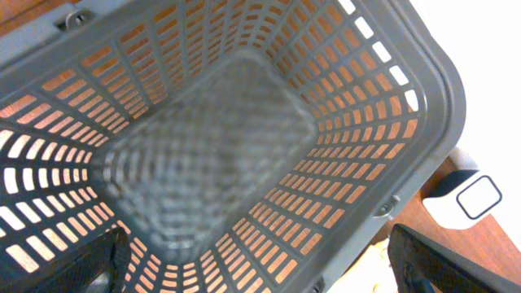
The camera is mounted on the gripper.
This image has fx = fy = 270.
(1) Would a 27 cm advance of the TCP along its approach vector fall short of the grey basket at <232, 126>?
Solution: yes
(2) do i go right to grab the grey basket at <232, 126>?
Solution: no
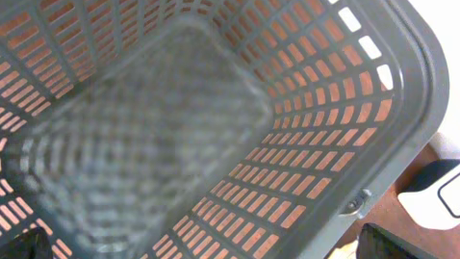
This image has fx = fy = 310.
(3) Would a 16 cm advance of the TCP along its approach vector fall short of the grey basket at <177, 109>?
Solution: yes
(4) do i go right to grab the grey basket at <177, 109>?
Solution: no
